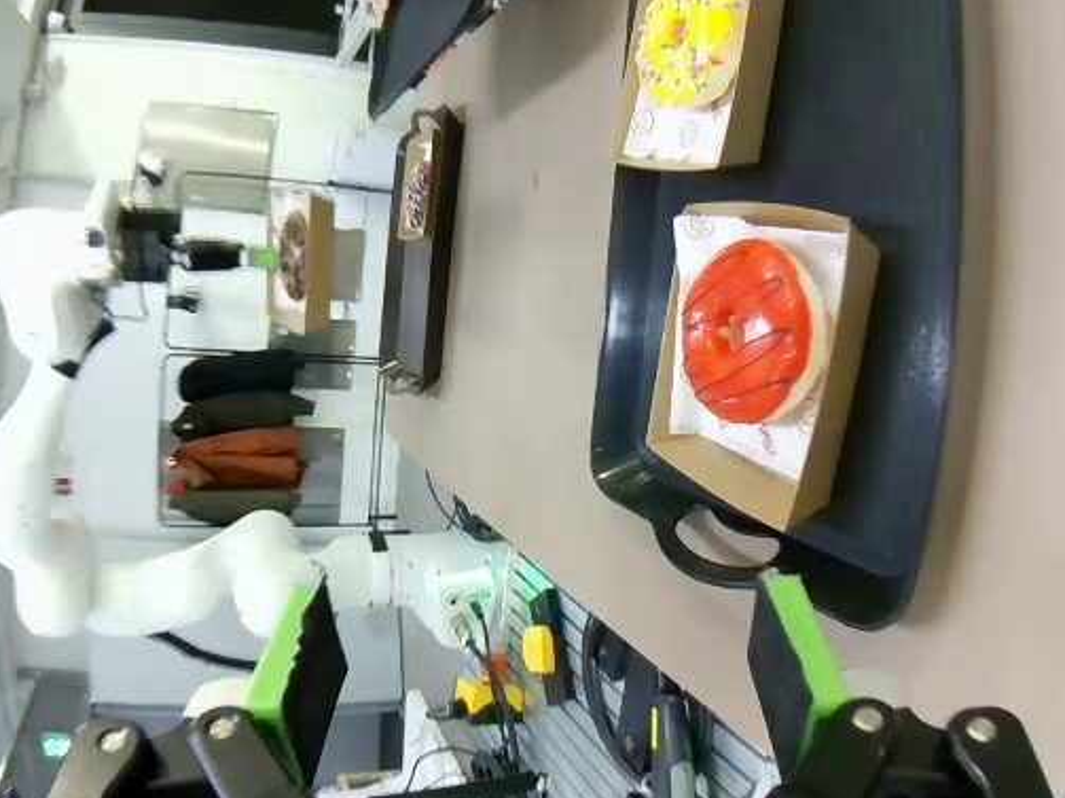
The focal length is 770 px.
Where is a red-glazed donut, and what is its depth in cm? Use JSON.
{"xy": [752, 318], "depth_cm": 36.3}
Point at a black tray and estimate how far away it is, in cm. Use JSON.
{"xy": [867, 102], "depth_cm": 33.7}
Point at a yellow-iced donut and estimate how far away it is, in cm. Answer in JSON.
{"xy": [697, 11], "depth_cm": 41.0}
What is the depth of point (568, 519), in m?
0.632
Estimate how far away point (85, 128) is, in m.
3.691
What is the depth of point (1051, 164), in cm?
24.5
